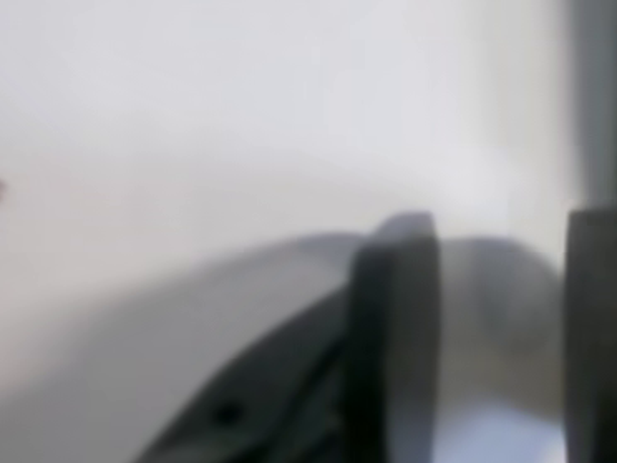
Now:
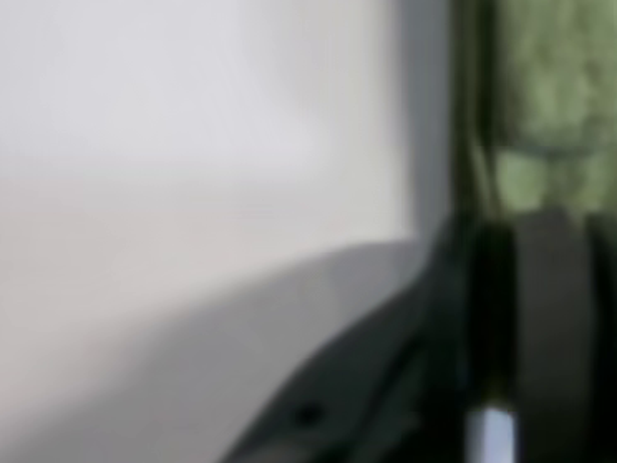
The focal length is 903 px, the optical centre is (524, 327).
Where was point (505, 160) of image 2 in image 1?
out of view
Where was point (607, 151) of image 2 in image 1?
out of view
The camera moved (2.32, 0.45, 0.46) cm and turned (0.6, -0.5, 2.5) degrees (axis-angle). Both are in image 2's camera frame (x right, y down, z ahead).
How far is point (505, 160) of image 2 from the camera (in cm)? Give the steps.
In image 1: out of view, so can't triangulate
Depth by eye ≈ 11.8 cm
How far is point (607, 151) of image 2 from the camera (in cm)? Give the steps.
In image 1: out of view, so can't triangulate
Depth by eye ≈ 12.0 cm
